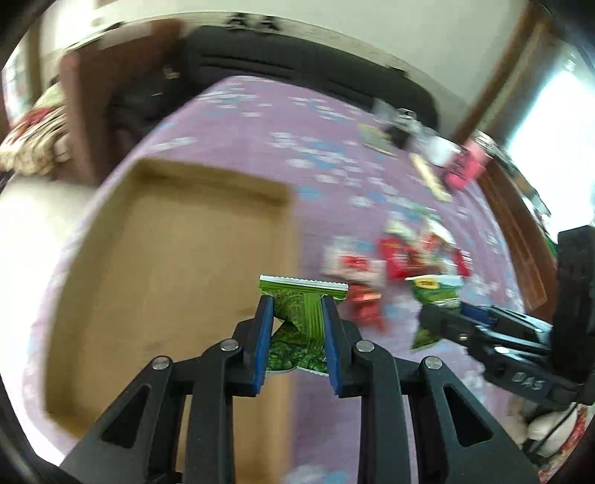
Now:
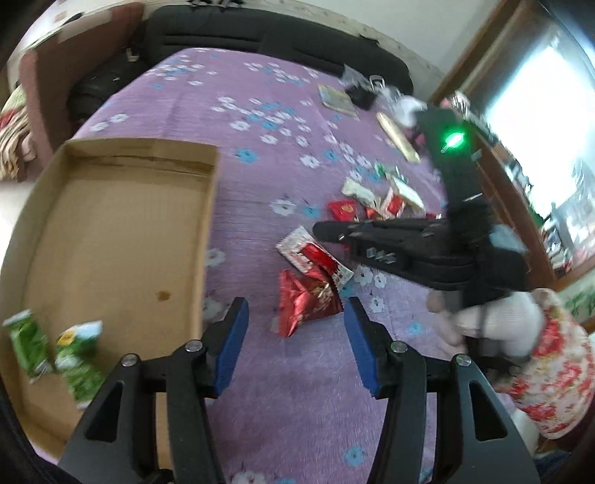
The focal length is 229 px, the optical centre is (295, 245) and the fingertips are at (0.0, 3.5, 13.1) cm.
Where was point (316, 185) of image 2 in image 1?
[366, 223]
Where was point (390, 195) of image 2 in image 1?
[425, 233]
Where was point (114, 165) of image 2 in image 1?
[186, 187]
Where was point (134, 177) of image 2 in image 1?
[205, 200]
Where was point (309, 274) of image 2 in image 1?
[361, 299]
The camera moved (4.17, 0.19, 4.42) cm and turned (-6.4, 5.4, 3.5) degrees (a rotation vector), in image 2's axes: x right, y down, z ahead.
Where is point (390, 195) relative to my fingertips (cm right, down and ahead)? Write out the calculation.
In image 1: (425, 233)
Lens distortion: too large to triangulate
Depth by eye ~ 29.6 cm
Right of the camera ~ 13.2 cm
Down from the camera ~ -7.0 cm
Offset = (right, down, depth) - fingertips = (13.2, -7.0, 29.6) - (0.0, 3.5, 13.1) = (13.2, -10.5, 16.5) cm
Between the fingers? no
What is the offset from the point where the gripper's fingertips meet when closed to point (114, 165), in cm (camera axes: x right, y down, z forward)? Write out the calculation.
In image 1: (186, 187)
Lens distortion: too large to triangulate
Depth by eye ~ 18.6 cm
Right of the camera ~ -20.4 cm
Down from the camera ~ -9.0 cm
Offset = (right, down, depth) - fingertips = (-20.4, -9.0, 18.6) - (0.0, 3.5, 13.1) = (-20.4, -12.5, 5.5) cm
Between the fingers? no
